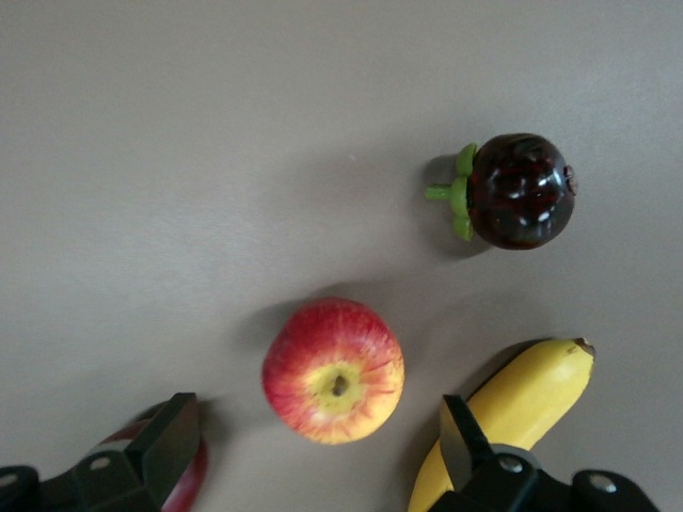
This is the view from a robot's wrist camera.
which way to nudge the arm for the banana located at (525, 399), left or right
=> right
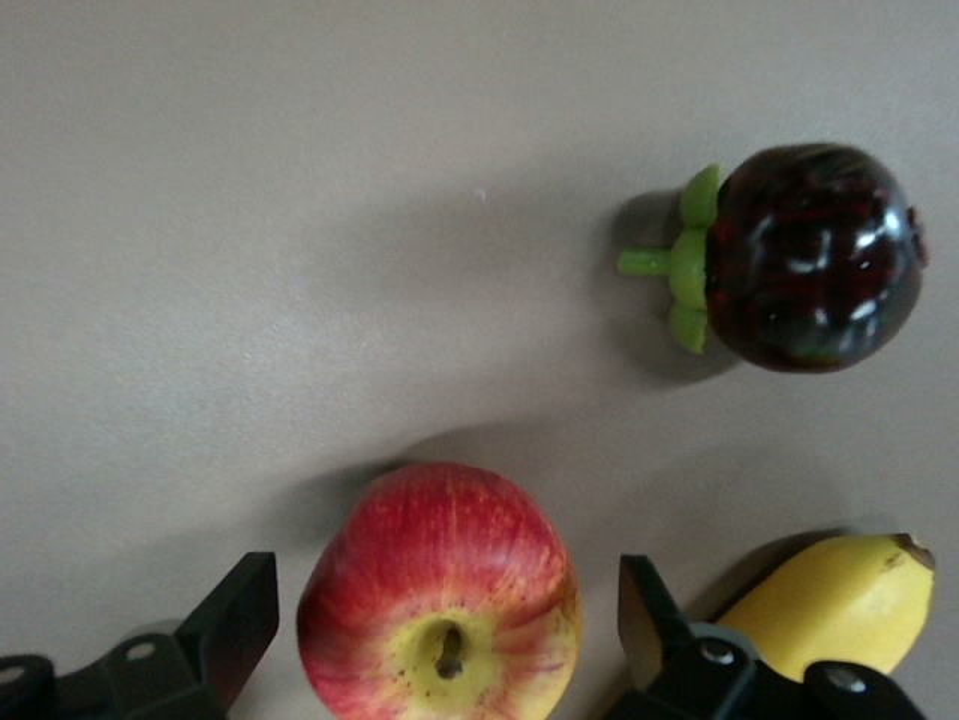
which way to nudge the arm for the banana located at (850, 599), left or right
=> right
